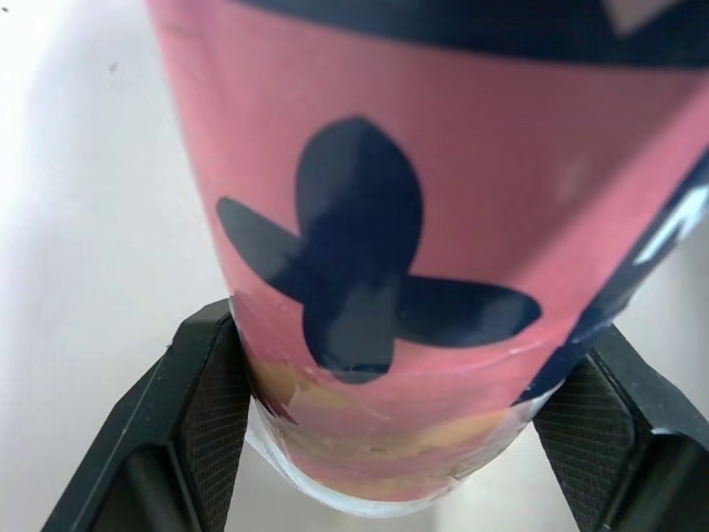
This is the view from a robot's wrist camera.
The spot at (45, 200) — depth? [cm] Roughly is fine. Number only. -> 14
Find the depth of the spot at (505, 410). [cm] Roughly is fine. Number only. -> 7
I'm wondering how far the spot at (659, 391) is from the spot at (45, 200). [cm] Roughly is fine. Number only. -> 17
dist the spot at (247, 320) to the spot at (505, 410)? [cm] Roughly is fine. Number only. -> 4
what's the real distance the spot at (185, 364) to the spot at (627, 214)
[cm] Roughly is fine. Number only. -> 6
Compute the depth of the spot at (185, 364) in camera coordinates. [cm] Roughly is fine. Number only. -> 7
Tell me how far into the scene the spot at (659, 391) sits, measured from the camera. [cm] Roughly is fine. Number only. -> 6
